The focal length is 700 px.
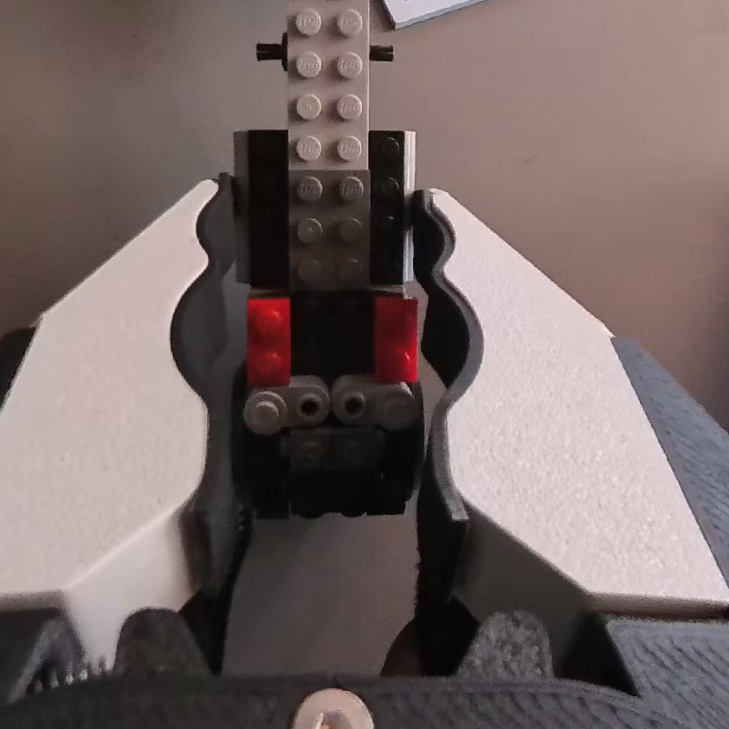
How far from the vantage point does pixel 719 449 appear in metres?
0.083

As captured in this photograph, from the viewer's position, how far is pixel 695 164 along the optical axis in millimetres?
188

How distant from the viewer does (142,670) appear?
0.201ft

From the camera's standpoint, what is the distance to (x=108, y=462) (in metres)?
0.077

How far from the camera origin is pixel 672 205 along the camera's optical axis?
18.6 centimetres

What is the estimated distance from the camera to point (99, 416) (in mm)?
81

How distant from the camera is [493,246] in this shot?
113mm

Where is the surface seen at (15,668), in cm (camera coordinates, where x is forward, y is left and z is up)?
(6.1, 2.9, -2.4)

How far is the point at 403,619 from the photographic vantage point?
16.7cm

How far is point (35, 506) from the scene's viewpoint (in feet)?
0.236
